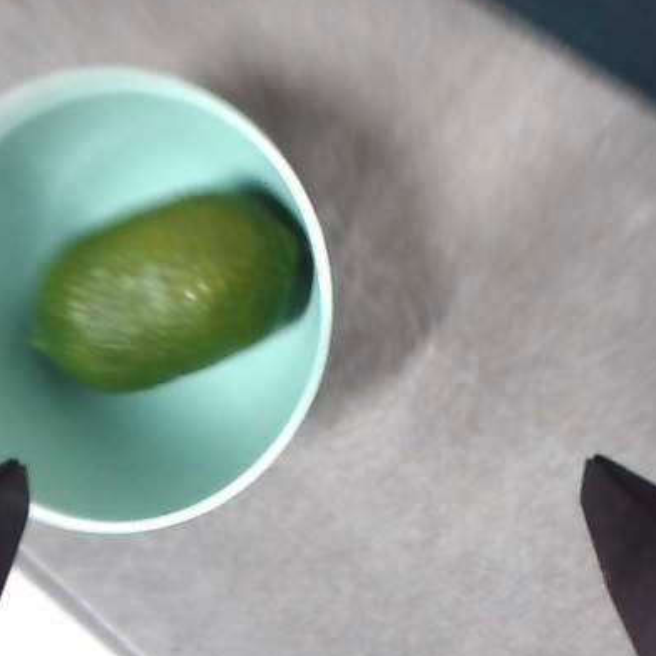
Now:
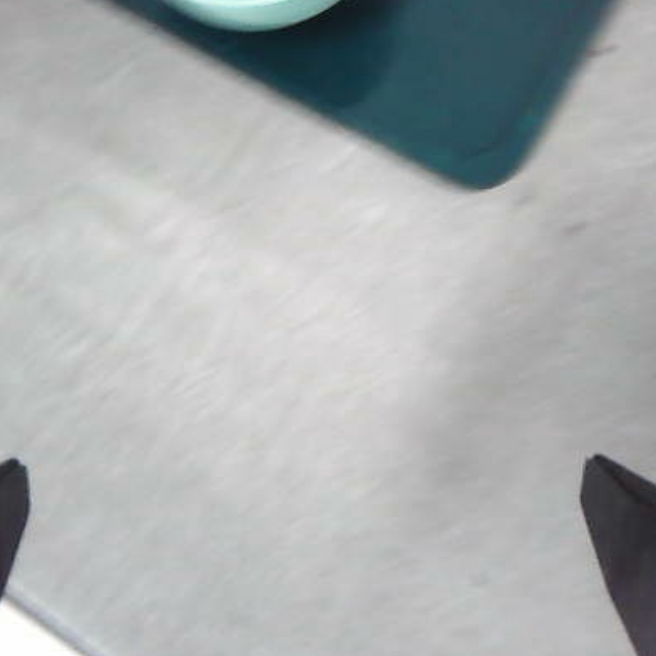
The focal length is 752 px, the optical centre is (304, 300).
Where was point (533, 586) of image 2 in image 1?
out of view
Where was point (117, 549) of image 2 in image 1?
[249, 620]
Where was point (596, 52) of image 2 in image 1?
out of view
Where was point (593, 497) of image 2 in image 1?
on the gripper
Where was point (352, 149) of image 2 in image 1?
[616, 112]
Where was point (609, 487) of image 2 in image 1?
on the gripper
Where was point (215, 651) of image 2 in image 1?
out of view
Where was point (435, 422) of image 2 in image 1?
out of view
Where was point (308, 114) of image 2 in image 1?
[554, 51]
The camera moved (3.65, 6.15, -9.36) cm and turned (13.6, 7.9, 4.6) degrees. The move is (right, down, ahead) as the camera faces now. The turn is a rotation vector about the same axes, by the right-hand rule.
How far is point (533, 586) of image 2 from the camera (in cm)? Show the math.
In image 1: out of view, so can't triangulate
Depth by eye: about 29.5 cm
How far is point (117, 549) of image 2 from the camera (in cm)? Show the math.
In image 1: (249, 620)
Lens distortion: small
Corrected for the turn = (249, 620) rotated by (-13.6, -7.9, -4.6) degrees = (165, 878)
Shift in y = 878 - 549 = 329 px
Pixels from centre = 878 - 300 = 578 px
Depth = (focal length * move down - pixels from centre * move ahead) / shift = (752 * 6.15 - 578 * (-9.36)) / 329 = (4624.8 - (-5410.08)) / 329 = 10034.88 / 329 = 30.5 cm
